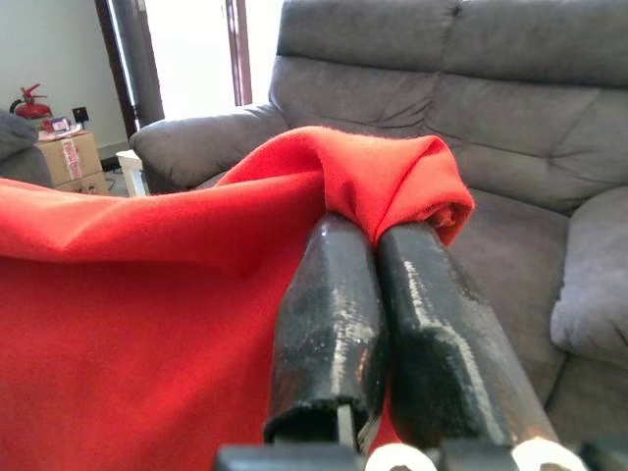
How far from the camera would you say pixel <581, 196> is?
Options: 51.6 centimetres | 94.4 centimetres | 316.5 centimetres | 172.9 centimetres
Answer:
94.4 centimetres
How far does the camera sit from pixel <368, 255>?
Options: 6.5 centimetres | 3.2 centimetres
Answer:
6.5 centimetres
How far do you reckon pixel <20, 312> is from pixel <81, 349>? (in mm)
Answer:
23 millimetres
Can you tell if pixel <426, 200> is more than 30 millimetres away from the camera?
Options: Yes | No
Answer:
Yes
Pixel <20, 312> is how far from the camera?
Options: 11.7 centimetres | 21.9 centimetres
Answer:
11.7 centimetres
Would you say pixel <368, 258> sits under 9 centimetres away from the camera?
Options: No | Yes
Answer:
Yes
